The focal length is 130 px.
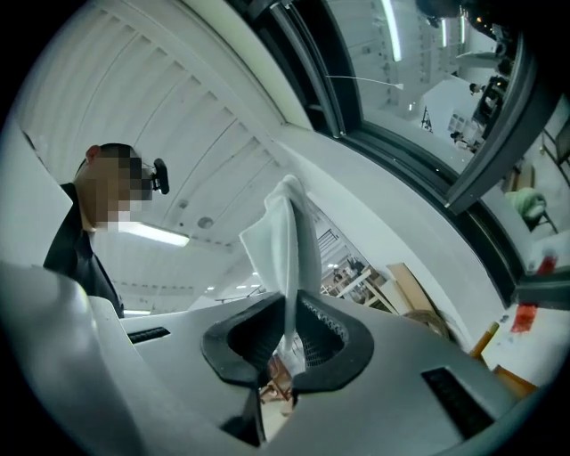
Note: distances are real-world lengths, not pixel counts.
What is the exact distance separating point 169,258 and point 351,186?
2956mm

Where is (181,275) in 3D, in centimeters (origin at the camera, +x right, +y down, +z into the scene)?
(-241.8, 107.7, 242.3)

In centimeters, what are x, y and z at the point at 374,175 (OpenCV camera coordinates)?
(45.9, -28.4, 63.7)

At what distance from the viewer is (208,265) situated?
2.673m

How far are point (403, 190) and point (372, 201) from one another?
0.561 ft

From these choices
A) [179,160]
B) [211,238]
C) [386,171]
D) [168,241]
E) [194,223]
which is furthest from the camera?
[211,238]

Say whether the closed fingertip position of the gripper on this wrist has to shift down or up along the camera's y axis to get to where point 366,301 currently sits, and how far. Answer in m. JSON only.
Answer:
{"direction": "down", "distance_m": 0.950}

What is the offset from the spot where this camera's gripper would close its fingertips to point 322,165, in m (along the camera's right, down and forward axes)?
(0.221, -0.458, 0.714)

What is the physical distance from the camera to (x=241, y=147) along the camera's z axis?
145.9 centimetres

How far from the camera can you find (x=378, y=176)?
0.626 metres

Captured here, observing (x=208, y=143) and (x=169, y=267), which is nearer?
(x=208, y=143)

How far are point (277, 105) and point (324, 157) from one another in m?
0.750

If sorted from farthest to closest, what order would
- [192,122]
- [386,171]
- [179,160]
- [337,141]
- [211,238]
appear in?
1. [211,238]
2. [179,160]
3. [192,122]
4. [337,141]
5. [386,171]

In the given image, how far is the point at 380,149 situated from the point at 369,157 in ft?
0.268

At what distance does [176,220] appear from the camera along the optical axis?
1.618 metres

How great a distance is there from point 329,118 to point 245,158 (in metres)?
1.256

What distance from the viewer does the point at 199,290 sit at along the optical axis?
3135mm

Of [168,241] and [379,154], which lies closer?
[379,154]

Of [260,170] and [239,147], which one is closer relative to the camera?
[239,147]

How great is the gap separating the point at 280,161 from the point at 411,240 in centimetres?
173.1

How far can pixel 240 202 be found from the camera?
2067 mm

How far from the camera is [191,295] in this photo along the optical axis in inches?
116.10

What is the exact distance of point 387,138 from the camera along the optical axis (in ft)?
1.914

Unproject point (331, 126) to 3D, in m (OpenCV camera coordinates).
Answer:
(0.267, -0.650, 0.726)

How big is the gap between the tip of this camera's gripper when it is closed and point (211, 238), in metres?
2.582

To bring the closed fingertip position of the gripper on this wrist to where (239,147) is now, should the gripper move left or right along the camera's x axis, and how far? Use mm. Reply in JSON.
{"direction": "left", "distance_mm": 612}

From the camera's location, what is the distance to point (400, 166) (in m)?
0.541
